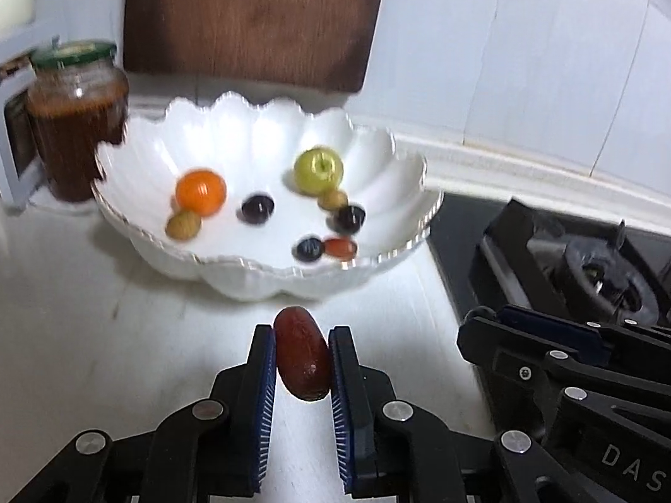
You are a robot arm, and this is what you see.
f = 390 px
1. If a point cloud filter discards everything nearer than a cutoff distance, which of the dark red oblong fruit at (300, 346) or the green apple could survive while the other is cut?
the green apple
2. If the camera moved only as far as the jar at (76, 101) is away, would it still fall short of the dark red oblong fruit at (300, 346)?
no
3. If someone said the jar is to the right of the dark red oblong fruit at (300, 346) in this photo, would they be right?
no
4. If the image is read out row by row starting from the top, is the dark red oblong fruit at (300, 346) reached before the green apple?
no
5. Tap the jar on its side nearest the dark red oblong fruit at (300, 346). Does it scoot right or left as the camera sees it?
left
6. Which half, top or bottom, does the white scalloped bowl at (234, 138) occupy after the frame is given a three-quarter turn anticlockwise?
top
